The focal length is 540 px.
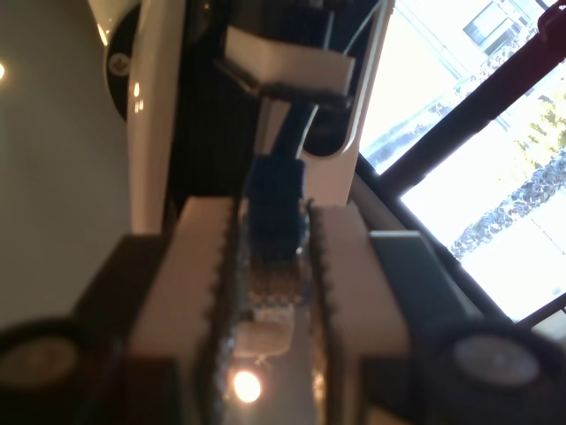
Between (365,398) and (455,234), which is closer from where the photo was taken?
(365,398)

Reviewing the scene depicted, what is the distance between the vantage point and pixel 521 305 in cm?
260.0

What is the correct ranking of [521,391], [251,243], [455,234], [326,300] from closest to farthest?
[521,391] < [326,300] < [251,243] < [455,234]

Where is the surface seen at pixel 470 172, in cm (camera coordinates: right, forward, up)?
(100.9, 289.1, 23.4)

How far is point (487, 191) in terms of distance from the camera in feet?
9.696

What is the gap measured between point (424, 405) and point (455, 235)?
304.5 cm

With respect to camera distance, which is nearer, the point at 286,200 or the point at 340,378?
the point at 340,378

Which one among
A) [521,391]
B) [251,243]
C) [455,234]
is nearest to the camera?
[521,391]

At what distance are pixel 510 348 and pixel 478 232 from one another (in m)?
3.084

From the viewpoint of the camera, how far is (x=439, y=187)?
9.351 feet

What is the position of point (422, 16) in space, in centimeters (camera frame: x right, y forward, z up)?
(86.7, 333.3, 122.4)

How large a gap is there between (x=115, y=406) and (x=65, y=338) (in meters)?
0.012

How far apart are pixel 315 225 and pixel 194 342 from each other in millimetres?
44

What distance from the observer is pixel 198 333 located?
0.078 metres

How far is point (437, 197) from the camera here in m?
2.860

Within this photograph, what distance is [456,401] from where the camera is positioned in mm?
63

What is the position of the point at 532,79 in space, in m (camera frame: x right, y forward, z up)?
(1.053, 2.272, 0.571)

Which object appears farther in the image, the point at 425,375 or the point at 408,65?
the point at 408,65

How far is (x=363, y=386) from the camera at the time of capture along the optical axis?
70mm

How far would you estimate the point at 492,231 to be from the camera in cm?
298.2

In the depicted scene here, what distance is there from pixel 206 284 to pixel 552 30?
243.4 centimetres

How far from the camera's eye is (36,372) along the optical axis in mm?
70

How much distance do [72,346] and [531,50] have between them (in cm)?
249.4
